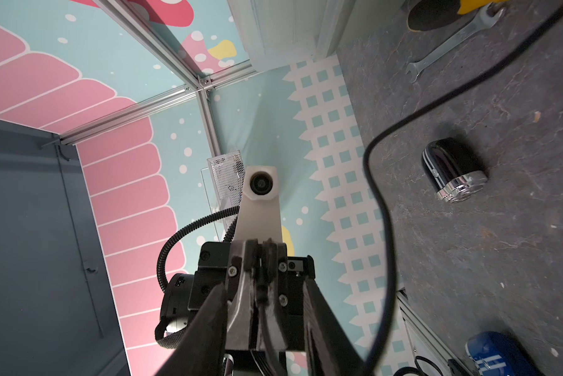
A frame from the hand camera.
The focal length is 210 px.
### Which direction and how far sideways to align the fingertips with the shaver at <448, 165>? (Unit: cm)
Right: 21.4 cm

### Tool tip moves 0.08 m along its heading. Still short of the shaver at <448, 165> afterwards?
Yes

